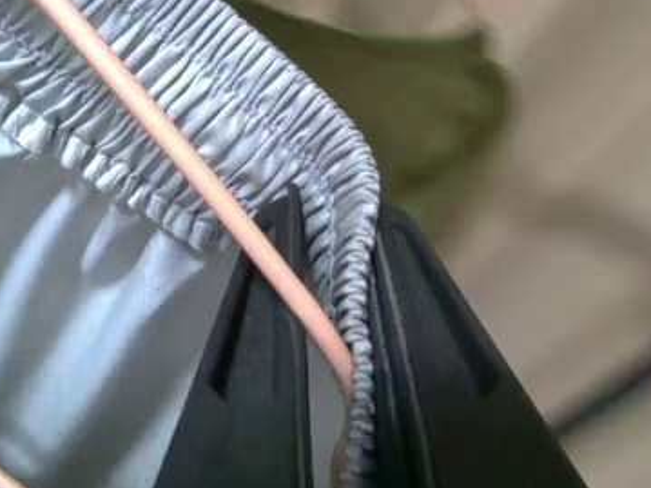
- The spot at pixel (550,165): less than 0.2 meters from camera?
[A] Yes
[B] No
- B
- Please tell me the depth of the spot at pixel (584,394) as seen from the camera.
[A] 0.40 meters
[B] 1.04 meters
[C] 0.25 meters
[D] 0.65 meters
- D
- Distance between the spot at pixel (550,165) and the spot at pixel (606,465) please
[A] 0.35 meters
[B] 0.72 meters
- A
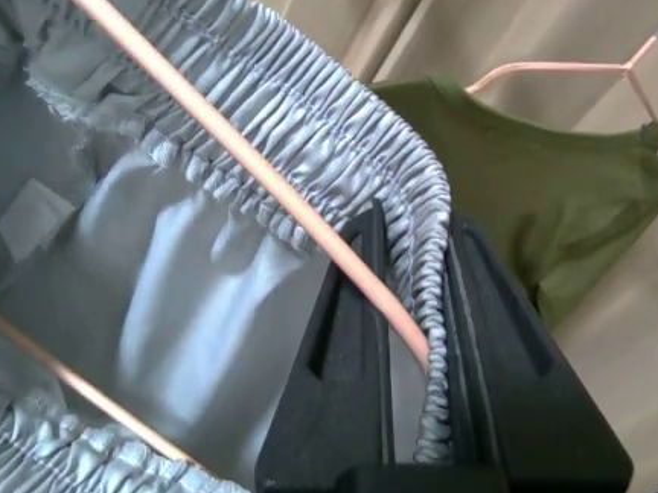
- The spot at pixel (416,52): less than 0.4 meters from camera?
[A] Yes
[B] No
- B
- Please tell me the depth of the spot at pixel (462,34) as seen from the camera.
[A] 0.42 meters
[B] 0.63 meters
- B
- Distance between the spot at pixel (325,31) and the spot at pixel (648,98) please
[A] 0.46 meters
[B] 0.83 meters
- A
